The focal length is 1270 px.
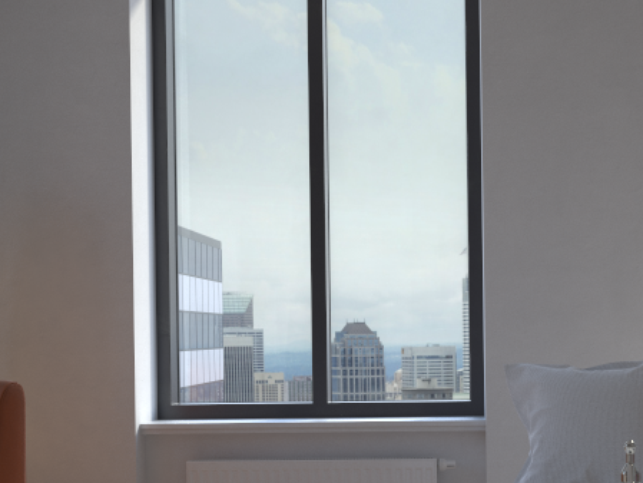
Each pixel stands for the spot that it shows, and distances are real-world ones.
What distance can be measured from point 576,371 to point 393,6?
7.09 ft

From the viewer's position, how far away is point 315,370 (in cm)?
503

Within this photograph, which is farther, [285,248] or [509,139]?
[285,248]

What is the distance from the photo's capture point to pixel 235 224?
5234 millimetres

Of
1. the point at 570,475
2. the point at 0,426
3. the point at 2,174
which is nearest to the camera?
the point at 570,475

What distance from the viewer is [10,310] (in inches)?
190

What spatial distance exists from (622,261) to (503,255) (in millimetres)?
435

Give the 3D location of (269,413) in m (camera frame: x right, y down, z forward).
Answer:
(-0.20, 0.68, 5.03)

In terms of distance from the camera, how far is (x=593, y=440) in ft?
11.1

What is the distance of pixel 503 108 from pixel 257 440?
1.55 meters

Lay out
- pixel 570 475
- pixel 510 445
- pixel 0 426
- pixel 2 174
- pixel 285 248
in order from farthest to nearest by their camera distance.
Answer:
1. pixel 285 248
2. pixel 2 174
3. pixel 510 445
4. pixel 0 426
5. pixel 570 475

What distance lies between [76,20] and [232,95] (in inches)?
27.9

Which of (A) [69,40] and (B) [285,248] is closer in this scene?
(A) [69,40]

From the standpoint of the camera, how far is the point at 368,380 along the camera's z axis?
5.12 metres

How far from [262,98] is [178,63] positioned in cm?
37

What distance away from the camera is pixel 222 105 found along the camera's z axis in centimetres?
528

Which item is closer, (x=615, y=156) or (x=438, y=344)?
(x=615, y=156)

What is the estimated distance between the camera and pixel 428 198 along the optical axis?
16.9ft

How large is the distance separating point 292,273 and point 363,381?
53cm

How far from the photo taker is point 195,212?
207 inches

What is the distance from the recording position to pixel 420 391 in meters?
5.09

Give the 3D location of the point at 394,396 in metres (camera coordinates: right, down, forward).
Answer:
(0.29, 0.63, 5.11)

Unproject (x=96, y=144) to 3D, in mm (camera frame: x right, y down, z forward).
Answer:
(-830, -356, 4843)
